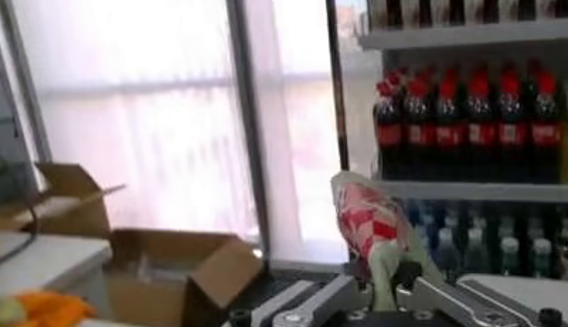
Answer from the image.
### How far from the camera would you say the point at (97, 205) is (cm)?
It's roughly 231 cm from the lens.

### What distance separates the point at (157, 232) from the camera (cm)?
That's 224 cm.

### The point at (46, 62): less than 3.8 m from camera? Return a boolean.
True

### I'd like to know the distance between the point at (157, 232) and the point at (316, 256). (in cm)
roughly 74 cm

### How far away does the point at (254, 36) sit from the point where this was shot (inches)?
Looks like 74 in.

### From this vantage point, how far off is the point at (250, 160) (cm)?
202 cm.

